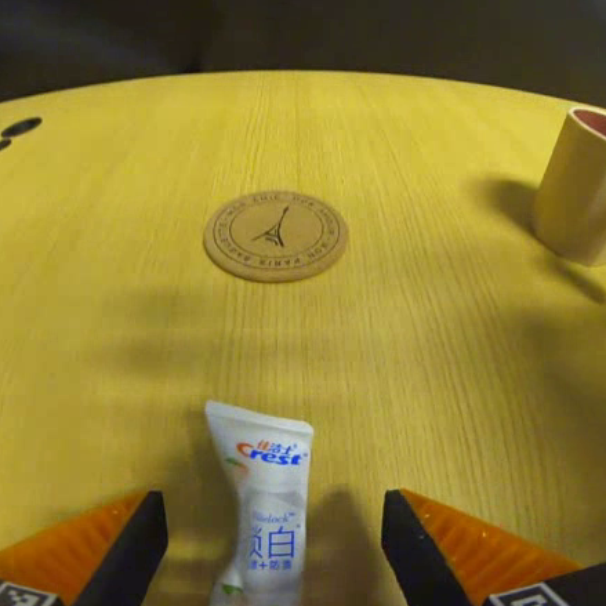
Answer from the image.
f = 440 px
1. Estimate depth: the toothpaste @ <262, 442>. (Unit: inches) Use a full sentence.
The toothpaste @ <262, 442> lies at roughly 6.0 inches from the camera.
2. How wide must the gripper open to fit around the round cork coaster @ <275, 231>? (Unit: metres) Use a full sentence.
Side to side, the width of the round cork coaster @ <275, 231> is about 0.089 metres.
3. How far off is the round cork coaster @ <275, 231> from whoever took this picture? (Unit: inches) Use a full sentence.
Relative to the camera, the round cork coaster @ <275, 231> sits at a depth of 11.0 inches.
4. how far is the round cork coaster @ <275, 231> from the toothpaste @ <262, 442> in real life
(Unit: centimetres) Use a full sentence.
Measured point to point, the toothpaste @ <262, 442> and the round cork coaster @ <275, 231> are 16.7 centimetres apart.
